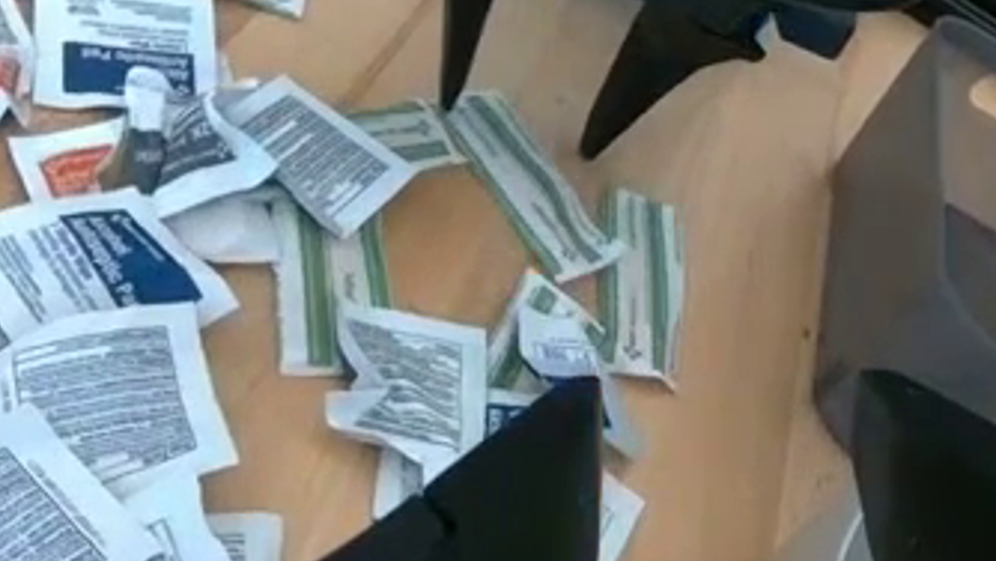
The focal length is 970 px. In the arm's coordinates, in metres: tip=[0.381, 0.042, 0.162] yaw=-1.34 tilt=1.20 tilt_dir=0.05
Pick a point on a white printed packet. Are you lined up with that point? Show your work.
White printed packet: pixel (73, 255)
Going straight down, the gripper lands: below the image
Error right in the image: about -0.104 m
Error up in the image: about 0.110 m
Image right, in the arm's axes = (cos(yaw), sin(yaw)) = (cos(-1.34), sin(-1.34)) = (0.229, -0.973)
Image up, in the arm's axes = (-sin(yaw), cos(yaw)) = (0.973, 0.229)
Move = error right * image right + error up * image up = -0.104 * (0.229, -0.973) + 0.110 * (0.973, 0.229) = (0.083, 0.126) m
Target = tip + move = (0.381, 0.042) + (0.083, 0.126) = (0.464, 0.168) m
Length of the move = sqrt(0.083^2 + 0.126^2) = 0.151 m
Lined up (within 0.02 m)? 0.151 >= 0.02, so no
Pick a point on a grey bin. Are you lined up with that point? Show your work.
Grey bin: pixel (988, 255)
Going straight down, the gripper lands: below the image
Error right in the image: about 0.251 m
Error up in the image: about 0.271 m
Image right, in the arm's axes = (cos(yaw), sin(yaw)) = (cos(-1.34), sin(-1.34)) = (0.229, -0.973)
Image up, in the arm's axes = (-sin(yaw), cos(yaw)) = (0.973, 0.229)
Move = error right * image right + error up * image up = 0.251 * (0.229, -0.973) + 0.271 * (0.973, 0.229) = (0.321, -0.182) m
Target = tip + move = (0.381, 0.042) + (0.321, -0.182) = (0.702, -0.140) m
Length of the move = sqrt(0.321^2 + (-0.182)^2) = 0.369 m
Lined up (within 0.02 m)? 0.369 >= 0.02, so no
